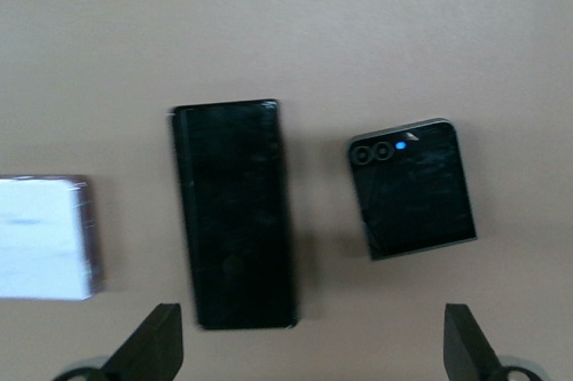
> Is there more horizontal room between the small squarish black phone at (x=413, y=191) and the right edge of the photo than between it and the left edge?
no
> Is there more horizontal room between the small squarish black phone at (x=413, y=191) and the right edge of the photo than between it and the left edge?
no
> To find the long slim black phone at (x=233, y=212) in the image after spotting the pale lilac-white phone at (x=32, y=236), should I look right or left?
right
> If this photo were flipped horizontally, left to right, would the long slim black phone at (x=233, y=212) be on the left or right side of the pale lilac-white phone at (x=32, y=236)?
left
